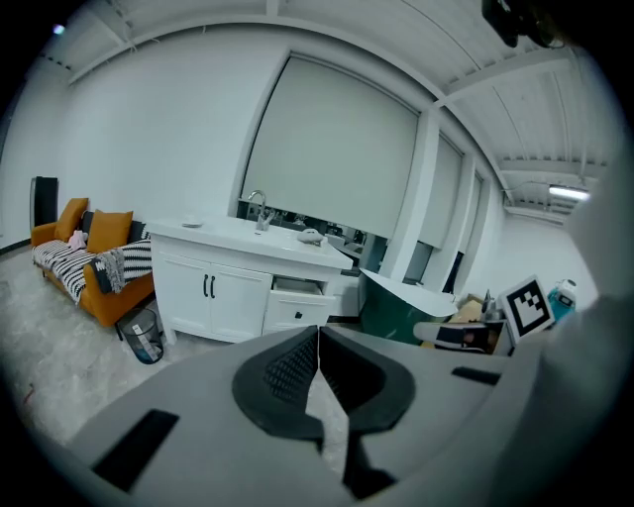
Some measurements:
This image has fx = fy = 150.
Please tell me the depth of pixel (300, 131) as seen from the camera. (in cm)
around 112.3 centimeters
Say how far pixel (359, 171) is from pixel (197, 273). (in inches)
around 60.1 inches
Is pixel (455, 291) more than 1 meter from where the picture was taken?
yes
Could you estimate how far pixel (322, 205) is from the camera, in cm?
around 135.3 centimeters
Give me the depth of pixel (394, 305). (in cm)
around 86.5 centimeters
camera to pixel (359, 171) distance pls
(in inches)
around 52.6 inches
